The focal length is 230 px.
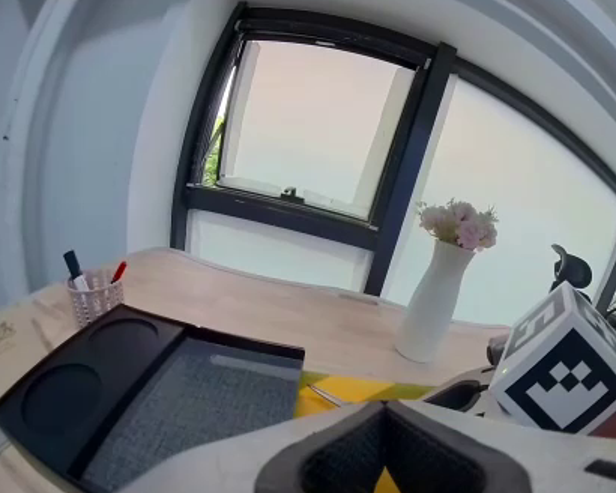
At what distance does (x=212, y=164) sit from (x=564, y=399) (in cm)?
136.8

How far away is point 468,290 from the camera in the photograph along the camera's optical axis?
0.955m

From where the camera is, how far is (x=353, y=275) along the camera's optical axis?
3.326 ft

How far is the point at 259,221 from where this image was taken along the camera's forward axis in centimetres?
102.0

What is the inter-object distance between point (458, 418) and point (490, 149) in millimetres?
1222

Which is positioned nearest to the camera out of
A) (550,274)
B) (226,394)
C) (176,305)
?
(226,394)

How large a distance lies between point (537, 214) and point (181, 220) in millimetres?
1754

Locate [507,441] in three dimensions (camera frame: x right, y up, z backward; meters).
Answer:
(0.062, -0.064, -0.038)

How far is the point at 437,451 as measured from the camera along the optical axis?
4.7cm

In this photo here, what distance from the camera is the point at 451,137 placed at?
867 mm

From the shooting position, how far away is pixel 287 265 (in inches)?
42.06

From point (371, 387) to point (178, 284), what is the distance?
487mm

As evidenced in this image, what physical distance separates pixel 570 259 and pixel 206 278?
1318 mm

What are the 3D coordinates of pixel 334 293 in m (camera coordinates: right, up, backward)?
(0.073, -0.137, -0.652)

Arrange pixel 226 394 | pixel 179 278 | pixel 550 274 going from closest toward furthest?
pixel 226 394
pixel 179 278
pixel 550 274

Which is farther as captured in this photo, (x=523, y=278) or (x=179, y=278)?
(x=523, y=278)

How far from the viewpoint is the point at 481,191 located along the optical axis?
2.860ft

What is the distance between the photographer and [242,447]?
6.3cm

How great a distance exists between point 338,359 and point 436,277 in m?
0.230

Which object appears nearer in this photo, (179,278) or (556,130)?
(179,278)

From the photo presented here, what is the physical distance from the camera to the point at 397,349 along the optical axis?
0.395 m

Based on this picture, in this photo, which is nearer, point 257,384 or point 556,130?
point 257,384

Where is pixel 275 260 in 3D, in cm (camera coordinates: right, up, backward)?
(-14.8, -6.3, -107.5)
